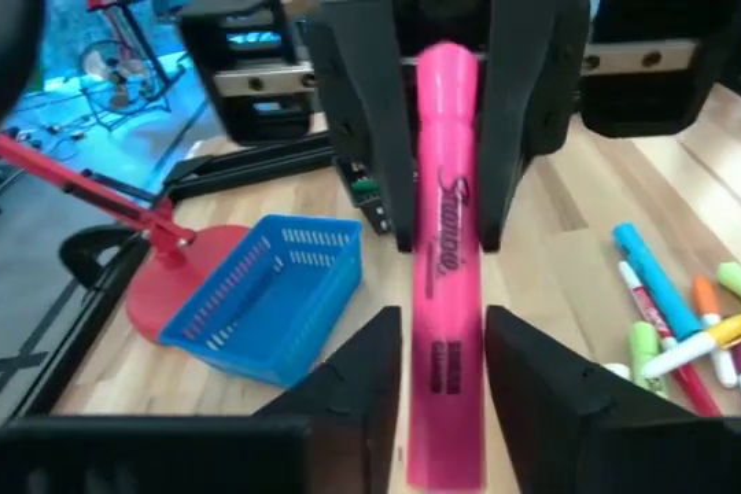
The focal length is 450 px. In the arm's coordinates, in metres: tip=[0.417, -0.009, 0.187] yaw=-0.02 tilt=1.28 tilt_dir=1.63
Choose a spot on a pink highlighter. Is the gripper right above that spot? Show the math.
Pink highlighter: pixel (446, 431)
Going straight down, the gripper lands at: (446, 328)
Gap right in the image ≈ -0.004 m
Gap up in the image ≈ -0.023 m
Image right, in the arm's axes = (cos(yaw), sin(yaw)) = (cos(-0.02), sin(-0.02)) = (1.000, -0.020)
Image up, in the arm's axes = (-sin(yaw), cos(yaw)) = (0.020, 1.000)
Move = gap right * image right + gap up * image up = -0.004 * (1.000, -0.020) + (-0.023) * (0.020, 1.000) = (-0.004, -0.023) m
New position = tip + move = (0.417, -0.009) + (-0.004, -0.023) = (0.413, -0.032) m
Length of the move = sqrt((-0.004)^2 + (-0.023)^2) = 0.023 m
Lined up (within 0.02 m)? 0.023 >= 0.02, so no
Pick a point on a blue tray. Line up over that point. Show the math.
Blue tray: pixel (254, 323)
Going straight down, the gripper lands at: (446, 328)
Gap right in the image ≈ -0.197 m
Gap up in the image ≈ 0.202 m
Image right, in the arm's axes = (cos(yaw), sin(yaw)) = (cos(-0.02), sin(-0.02)) = (1.000, -0.020)
Image up, in the arm's axes = (-sin(yaw), cos(yaw)) = (0.020, 1.000)
Move = gap right * image right + gap up * image up = -0.197 * (1.000, -0.020) + 0.202 * (0.020, 1.000) = (-0.193, 0.206) m
New position = tip + move = (0.417, -0.009) + (-0.193, 0.206) = (0.224, 0.197) m
Length of the move = sqrt((-0.193)^2 + 0.206^2) = 0.282 m
Lined up before moving (within 0.02 m)? 0.282 >= 0.02, so no
